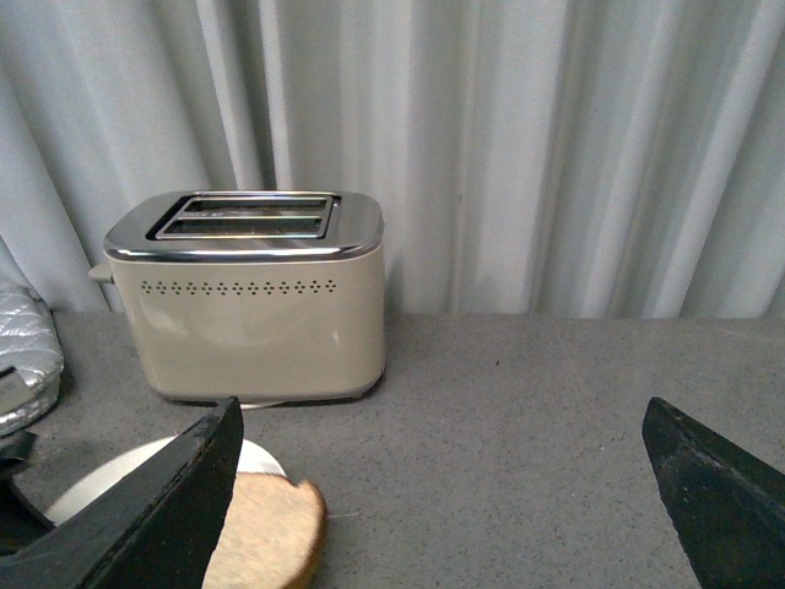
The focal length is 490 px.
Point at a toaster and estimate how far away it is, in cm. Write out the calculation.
Pixel: (252, 296)
Edges: (122, 299), (383, 299)
Apparent size = 383 - 122 = 261 px
Physical size: about 23.7 cm
Distance from the camera = focal length * physical size / apparent size = 490 * 23.7 / 261 = 44.5 cm
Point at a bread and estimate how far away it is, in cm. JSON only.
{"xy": [264, 533], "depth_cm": 33.6}
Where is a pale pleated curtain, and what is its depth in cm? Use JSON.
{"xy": [551, 149], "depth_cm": 55.8}
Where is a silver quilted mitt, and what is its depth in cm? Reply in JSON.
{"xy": [21, 355], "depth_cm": 51.5}
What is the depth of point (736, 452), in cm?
8.1
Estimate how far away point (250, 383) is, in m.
0.482
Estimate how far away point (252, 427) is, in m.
0.485
